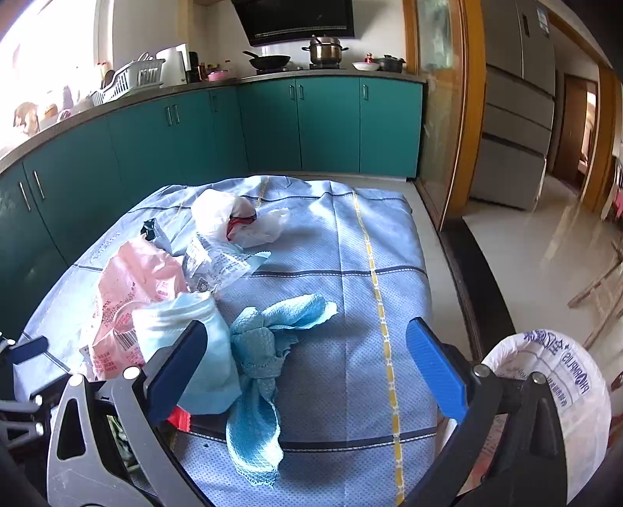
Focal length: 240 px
### Where in the image can you see the mask?
(217, 369)

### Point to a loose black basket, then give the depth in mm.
I don't see any loose black basket in this image.

### the depth at the white plastic bag at (226, 218)? (in mm) Tell me briefly.
Estimated at 252 millimeters.

### Is a blue cleaning cloth in the frame?
yes

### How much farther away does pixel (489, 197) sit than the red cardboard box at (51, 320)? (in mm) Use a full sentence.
I can't find the red cardboard box in this picture.

